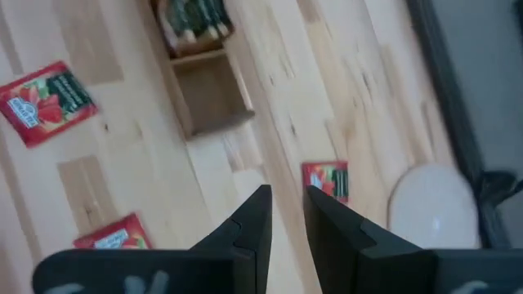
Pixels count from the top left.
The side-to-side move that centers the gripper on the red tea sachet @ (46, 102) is 0.236 metres left.
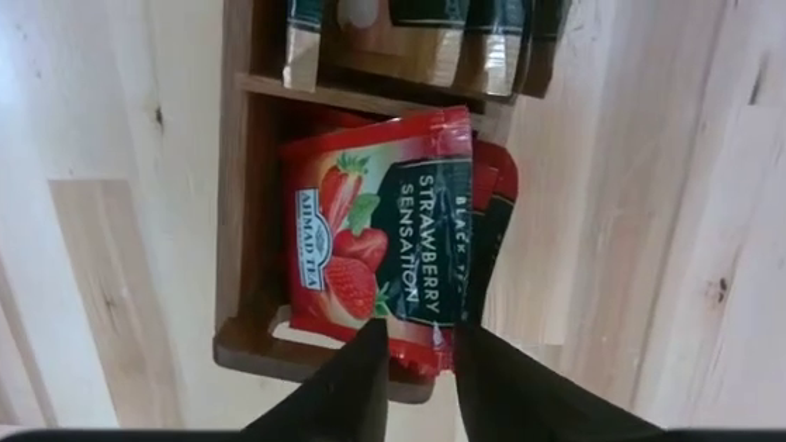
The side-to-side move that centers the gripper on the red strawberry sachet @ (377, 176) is 0.011 metres left.
